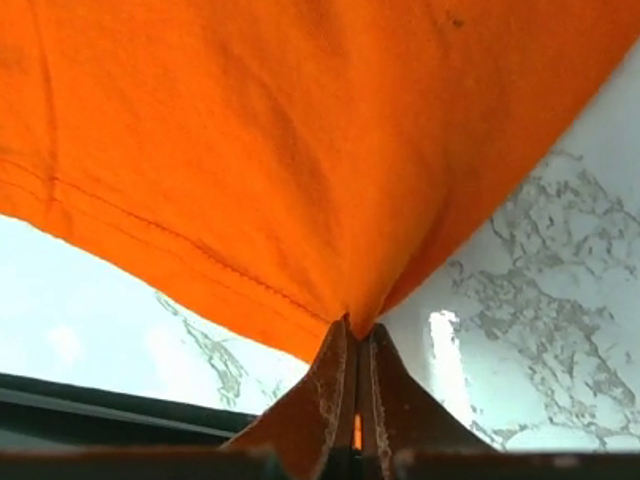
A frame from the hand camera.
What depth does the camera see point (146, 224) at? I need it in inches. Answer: ~6.7 in
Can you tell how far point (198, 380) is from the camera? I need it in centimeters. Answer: ~20.3 cm
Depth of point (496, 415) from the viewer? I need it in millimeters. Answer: ~155 mm
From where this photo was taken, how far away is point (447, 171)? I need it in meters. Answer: ~0.121 m
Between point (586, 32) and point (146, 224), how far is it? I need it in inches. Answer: ~4.6 in
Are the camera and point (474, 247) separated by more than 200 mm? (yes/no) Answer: No
